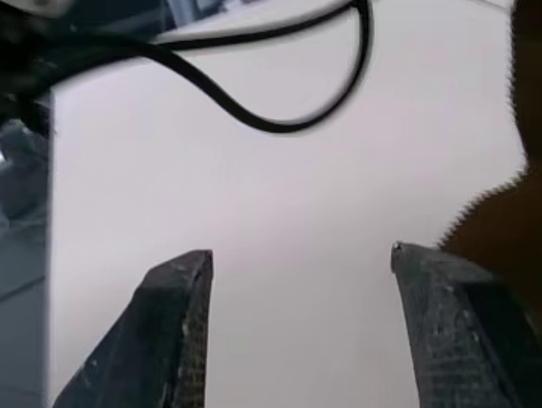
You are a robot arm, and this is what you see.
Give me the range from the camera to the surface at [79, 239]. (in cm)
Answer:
36.3 centimeters
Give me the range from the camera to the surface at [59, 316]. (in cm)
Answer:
30.8 centimeters
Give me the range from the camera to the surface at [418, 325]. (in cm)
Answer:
9.1 centimeters
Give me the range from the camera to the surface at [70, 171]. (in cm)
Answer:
43.1 centimeters
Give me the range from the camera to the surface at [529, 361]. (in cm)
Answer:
6.5 centimeters
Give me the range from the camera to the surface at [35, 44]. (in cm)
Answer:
17.6 centimeters
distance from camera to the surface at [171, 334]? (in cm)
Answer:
6.9 centimeters
